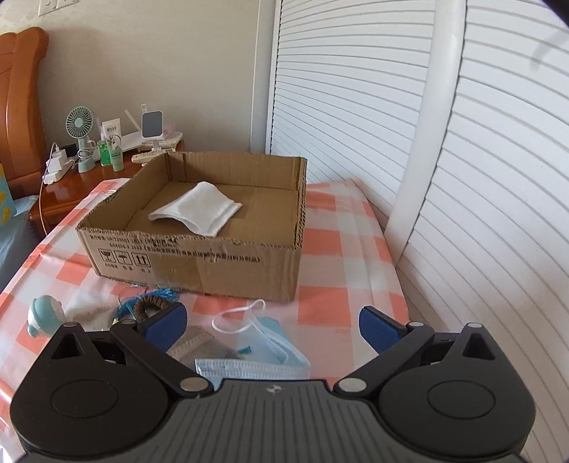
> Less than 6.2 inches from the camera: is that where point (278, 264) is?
No.
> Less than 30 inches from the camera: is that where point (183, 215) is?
Yes.
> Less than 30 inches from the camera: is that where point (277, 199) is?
Yes.
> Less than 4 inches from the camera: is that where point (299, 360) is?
No.
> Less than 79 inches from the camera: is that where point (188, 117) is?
Yes.
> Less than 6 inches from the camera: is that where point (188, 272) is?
No.
